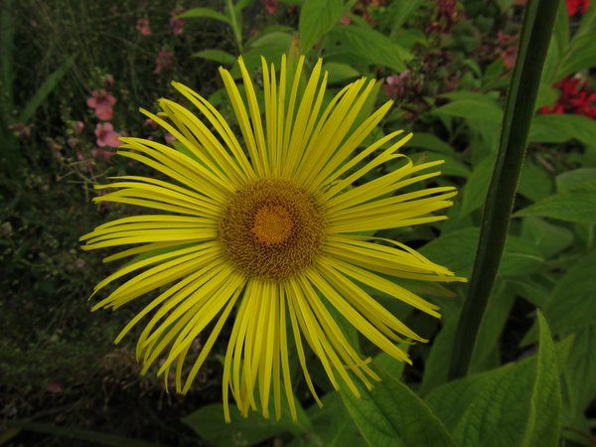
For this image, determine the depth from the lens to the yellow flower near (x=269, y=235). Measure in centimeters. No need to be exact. 20 centimeters
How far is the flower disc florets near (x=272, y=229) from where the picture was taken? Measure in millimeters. 204 millimeters
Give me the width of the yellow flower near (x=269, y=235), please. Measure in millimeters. 84 millimeters
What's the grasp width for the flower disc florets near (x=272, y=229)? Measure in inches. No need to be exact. 1 inch
